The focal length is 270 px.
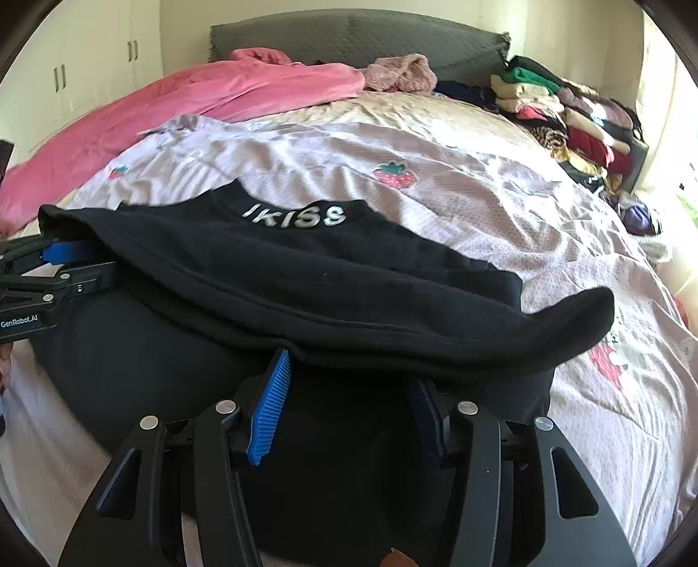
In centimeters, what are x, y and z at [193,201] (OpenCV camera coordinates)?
(-15.9, -8.5, 23.7)

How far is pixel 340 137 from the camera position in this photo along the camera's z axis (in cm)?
39.8

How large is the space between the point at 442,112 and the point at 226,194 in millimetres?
915

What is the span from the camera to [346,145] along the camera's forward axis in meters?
0.352

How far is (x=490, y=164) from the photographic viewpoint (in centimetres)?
38.2

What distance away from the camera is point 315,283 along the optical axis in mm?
130

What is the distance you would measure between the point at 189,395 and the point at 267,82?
2.863 feet

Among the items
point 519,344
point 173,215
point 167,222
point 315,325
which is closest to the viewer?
point 519,344

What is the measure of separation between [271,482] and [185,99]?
33.75 inches

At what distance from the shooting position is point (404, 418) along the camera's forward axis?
0.106 m

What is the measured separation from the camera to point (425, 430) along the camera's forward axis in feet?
0.242

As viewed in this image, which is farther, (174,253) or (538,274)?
(538,274)

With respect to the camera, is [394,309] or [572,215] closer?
[394,309]

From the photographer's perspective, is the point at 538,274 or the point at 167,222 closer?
the point at 167,222

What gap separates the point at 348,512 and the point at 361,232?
18.9 centimetres

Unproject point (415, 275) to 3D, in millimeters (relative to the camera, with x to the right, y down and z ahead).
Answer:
(45, -5, 180)

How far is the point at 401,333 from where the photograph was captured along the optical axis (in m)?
0.108

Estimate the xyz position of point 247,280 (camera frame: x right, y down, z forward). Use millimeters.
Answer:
(-53, -2, 136)

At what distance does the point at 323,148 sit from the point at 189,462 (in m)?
0.379

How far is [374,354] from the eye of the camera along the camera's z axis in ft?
0.350

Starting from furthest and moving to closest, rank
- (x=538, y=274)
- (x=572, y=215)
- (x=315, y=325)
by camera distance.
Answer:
(x=572, y=215), (x=538, y=274), (x=315, y=325)

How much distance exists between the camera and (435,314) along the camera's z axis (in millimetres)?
120

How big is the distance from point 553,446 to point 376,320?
0.087 meters
